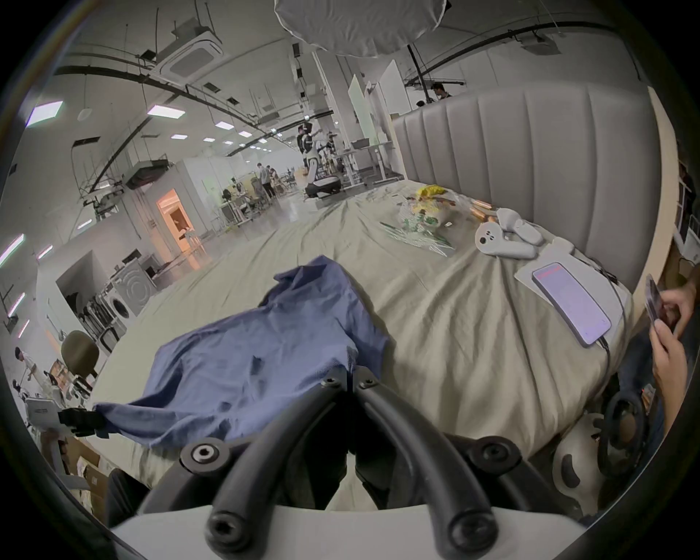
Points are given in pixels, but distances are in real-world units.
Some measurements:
From the spot at 465,263, how far is the spot at 497,393? Tell me briefly.
Answer: About 9.9 inches apart.
From the spot at 483,189, how far is the spot at 345,290? Tell me briefly.
Answer: About 20.6 inches apart.
From the spot at 199,245, how far is the spot at 426,268? Tell me briefly.
Answer: About 271.9 inches apart.
How far away does the spot at 497,393 sit from the point where this was shot? Tell me briefly.
Answer: Depth: 6.7 inches.
